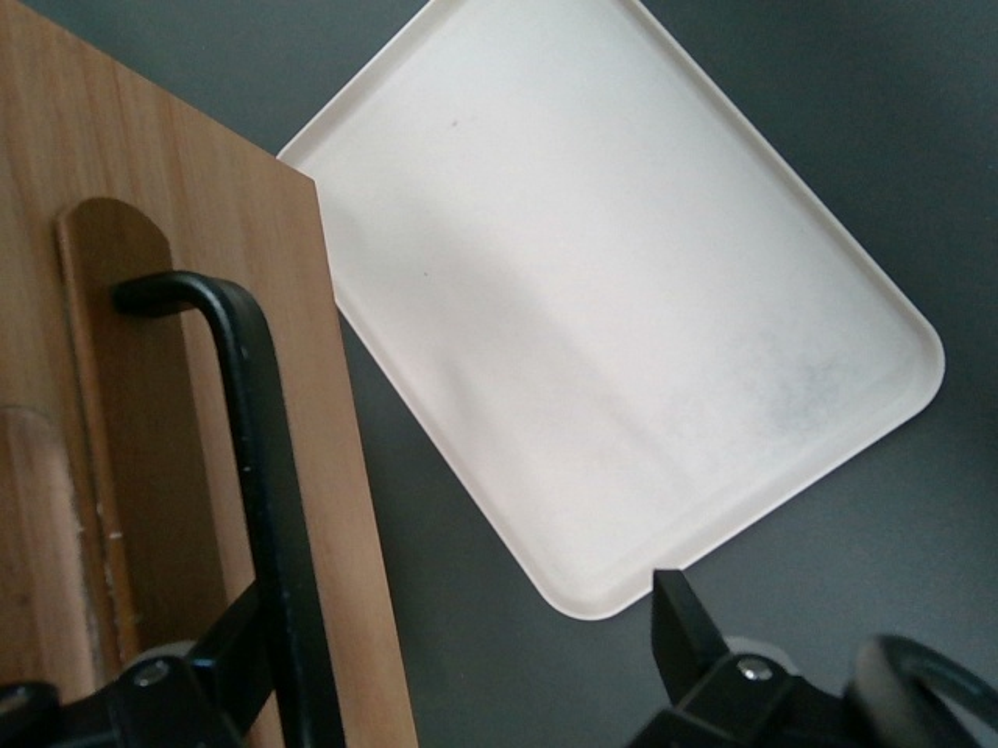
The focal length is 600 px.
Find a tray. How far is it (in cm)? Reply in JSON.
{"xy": [640, 338], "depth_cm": 37.1}
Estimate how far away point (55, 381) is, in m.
0.128
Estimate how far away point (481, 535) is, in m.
0.399
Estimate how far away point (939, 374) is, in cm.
32.3
